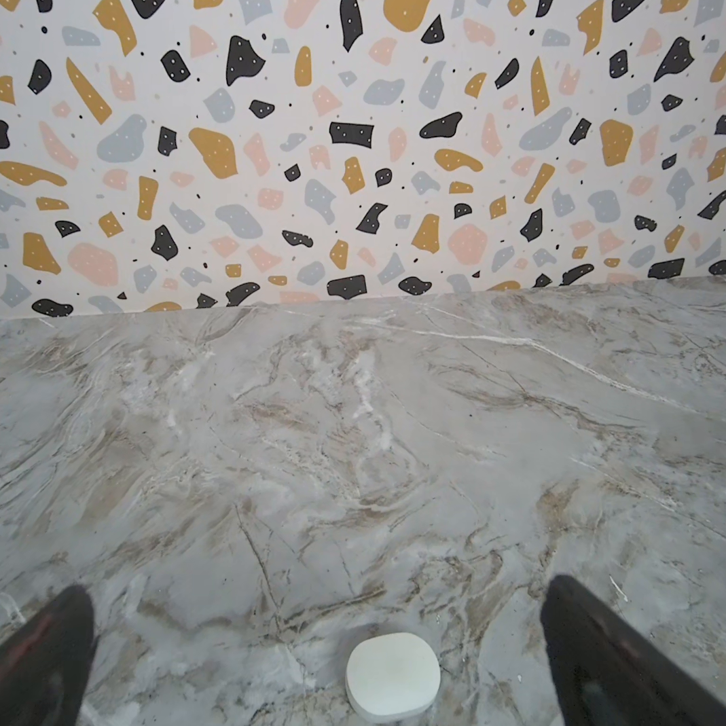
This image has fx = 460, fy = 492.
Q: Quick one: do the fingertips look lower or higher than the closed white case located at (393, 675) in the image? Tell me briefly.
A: The fingertips are higher in the image.
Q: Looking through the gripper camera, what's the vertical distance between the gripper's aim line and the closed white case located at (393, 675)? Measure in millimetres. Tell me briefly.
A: Approximately 210 mm down.
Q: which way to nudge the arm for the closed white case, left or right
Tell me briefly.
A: I'd say right.
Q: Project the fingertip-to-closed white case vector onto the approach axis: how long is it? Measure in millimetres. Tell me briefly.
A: Roughly 103 mm.
